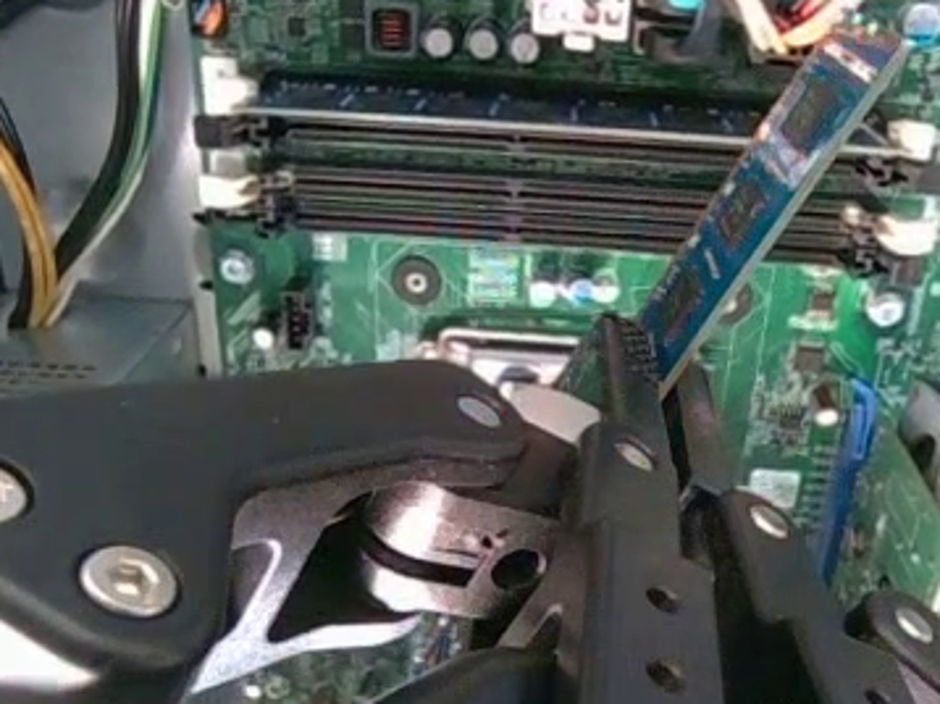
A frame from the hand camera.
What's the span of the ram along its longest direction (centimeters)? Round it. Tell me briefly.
Estimated 6 cm.
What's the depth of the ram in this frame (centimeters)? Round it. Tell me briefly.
Estimated at 15 cm.
